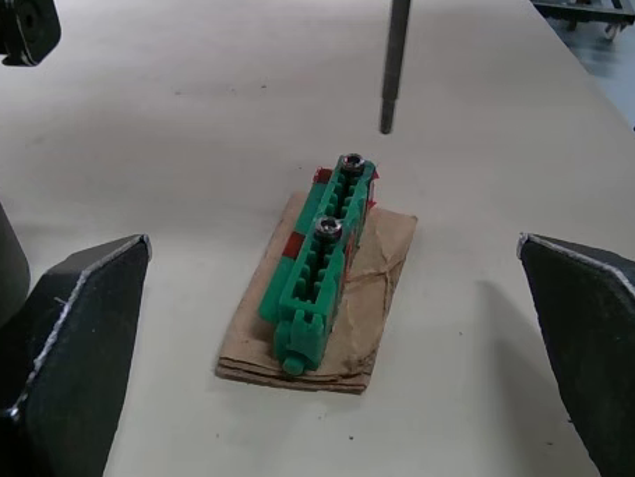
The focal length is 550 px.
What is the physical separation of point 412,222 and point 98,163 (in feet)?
0.272

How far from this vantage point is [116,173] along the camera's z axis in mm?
141

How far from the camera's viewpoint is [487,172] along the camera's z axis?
145 millimetres

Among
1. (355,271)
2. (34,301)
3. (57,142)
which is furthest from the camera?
(57,142)

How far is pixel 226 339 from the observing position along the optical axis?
10.3cm

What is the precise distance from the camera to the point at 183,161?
0.477 feet

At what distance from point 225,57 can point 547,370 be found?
14.3 cm

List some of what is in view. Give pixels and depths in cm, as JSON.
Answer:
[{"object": "small green-and-tan rectangle", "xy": [323, 276], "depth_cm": 10.0}]

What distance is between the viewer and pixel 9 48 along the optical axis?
0.244ft

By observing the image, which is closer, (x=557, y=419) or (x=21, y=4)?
(x=21, y=4)

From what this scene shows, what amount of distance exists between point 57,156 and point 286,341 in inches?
3.58

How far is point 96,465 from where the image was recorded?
7.6 centimetres

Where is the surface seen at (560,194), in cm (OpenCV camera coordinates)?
(6.0, -1.1, 13.9)

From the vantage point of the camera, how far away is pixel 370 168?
120 mm

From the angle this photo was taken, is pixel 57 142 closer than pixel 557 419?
No

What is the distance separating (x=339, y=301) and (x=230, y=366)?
24 mm

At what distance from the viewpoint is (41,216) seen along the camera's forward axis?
128mm

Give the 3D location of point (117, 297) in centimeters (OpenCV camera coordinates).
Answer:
(-3.1, 0.9, 8.3)
